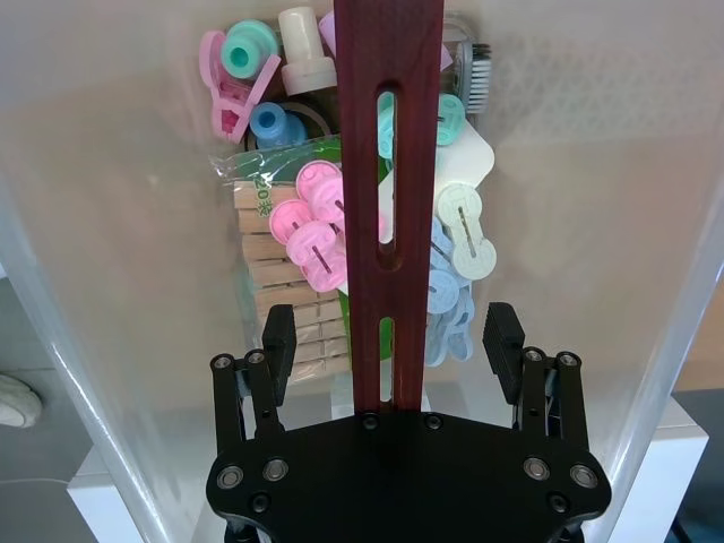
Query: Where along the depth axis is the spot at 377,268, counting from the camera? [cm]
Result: 11.1 cm
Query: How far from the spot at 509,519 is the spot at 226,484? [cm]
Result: 6.7 cm
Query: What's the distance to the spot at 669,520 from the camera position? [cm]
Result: 39.2 cm
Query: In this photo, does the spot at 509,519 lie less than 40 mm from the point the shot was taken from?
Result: no
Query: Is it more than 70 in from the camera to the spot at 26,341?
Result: no
